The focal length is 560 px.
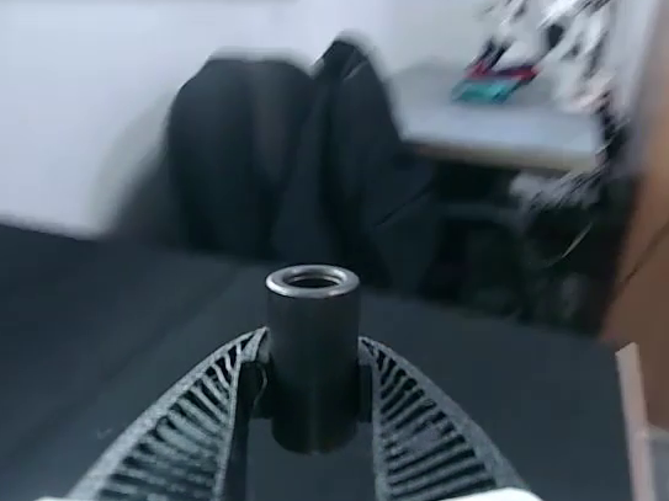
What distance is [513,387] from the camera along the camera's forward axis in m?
0.339

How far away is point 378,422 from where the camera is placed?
102 millimetres

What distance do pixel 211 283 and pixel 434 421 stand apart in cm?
36.9

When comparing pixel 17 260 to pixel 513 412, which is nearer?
pixel 513 412

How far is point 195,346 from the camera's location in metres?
0.371

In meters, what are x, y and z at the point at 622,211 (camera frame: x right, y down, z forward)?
(0.592, -0.081, 1.162)

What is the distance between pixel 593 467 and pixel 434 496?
0.241 meters

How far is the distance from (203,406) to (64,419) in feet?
0.823

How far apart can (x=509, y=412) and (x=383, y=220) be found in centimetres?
40.7

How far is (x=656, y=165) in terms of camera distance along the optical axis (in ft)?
3.356

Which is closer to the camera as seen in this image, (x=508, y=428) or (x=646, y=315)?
(x=508, y=428)

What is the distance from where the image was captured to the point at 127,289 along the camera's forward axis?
440 mm

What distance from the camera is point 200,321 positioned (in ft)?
1.306

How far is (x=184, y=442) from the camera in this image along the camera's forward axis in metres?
0.092

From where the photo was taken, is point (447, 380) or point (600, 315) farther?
point (600, 315)

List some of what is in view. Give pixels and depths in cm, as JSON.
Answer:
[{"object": "black sleeve", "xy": [312, 350], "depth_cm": 11.6}]

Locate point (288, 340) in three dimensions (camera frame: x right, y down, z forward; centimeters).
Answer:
(-1.0, 1.9, 11.7)

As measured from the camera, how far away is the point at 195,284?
1.467 ft
